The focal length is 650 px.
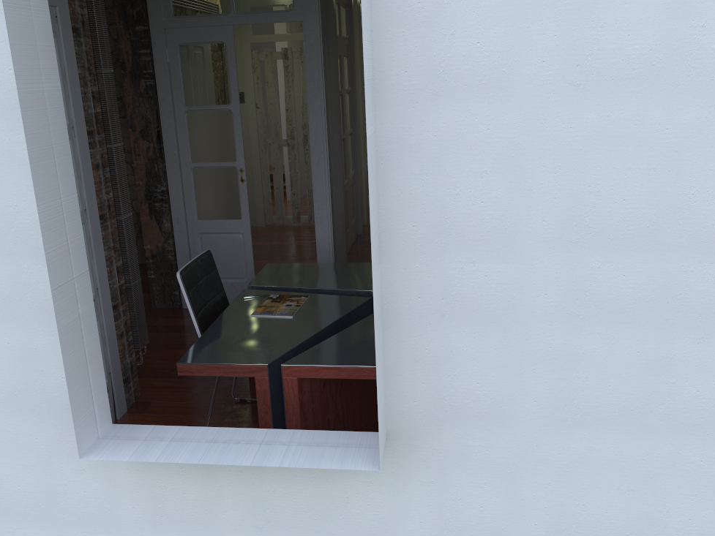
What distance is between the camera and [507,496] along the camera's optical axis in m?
2.14

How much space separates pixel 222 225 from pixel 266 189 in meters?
2.90

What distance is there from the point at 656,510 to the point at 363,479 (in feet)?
3.06

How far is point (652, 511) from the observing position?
2.09 meters

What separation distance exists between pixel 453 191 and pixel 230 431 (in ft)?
3.55

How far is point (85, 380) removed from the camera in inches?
82.4

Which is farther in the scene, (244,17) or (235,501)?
(244,17)

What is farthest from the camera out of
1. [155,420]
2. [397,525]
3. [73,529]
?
[155,420]

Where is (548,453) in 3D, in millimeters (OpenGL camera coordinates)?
(603, -586, -2078)

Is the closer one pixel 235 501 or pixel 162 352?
pixel 235 501

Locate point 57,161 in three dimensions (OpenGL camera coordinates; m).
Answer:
(-0.89, 0.32, -1.92)

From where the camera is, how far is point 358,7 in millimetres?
7191

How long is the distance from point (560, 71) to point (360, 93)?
5859mm

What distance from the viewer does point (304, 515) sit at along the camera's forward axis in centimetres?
227

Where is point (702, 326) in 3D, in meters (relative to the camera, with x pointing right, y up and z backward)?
(1.00, -0.17, -1.89)

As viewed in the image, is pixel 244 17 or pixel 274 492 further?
pixel 244 17

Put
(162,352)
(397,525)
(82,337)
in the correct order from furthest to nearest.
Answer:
(162,352) > (397,525) > (82,337)

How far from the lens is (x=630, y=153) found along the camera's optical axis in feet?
5.81

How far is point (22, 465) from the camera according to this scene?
237 centimetres

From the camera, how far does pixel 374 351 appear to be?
9.15 ft

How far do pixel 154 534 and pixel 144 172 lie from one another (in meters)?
3.29

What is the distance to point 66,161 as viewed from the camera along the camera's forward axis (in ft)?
6.45

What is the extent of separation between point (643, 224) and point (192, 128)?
12.5ft
